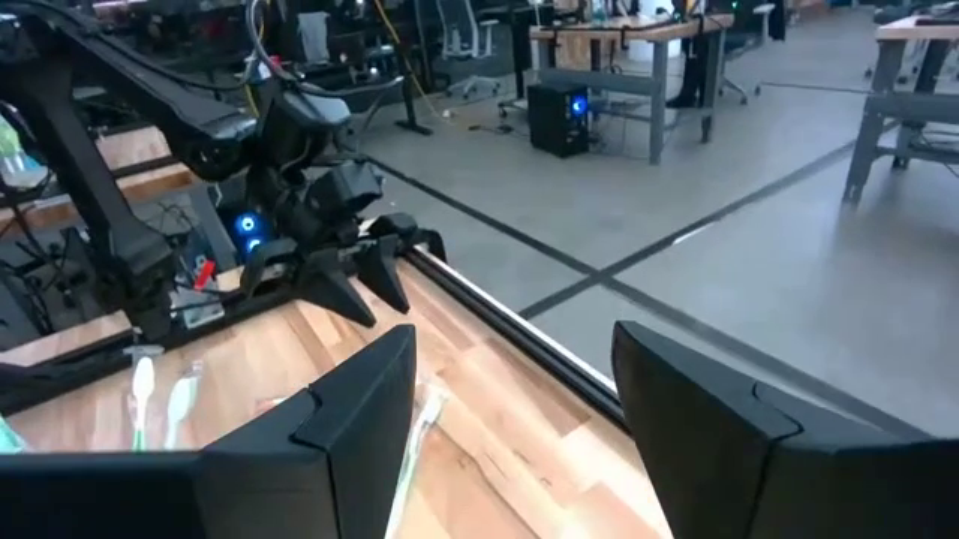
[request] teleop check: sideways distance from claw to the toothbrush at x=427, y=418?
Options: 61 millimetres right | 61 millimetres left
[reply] 61 millimetres left
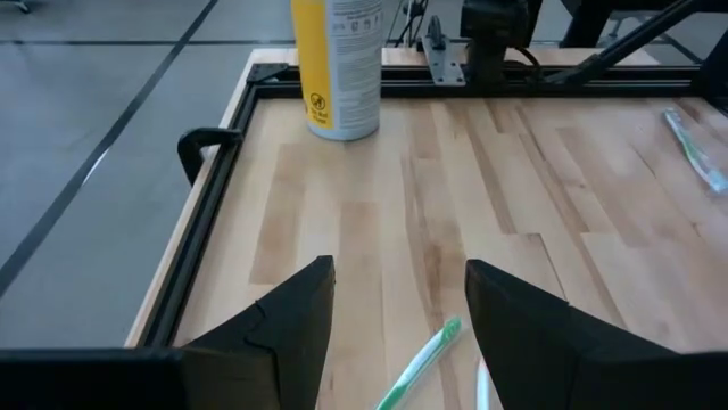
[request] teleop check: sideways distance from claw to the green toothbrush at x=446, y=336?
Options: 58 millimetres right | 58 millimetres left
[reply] 58 millimetres right
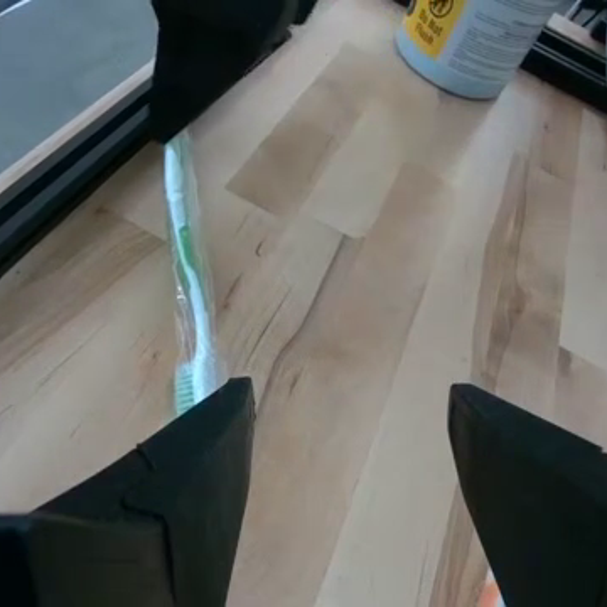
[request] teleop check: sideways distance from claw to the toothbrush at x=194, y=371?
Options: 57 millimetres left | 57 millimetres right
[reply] 57 millimetres left
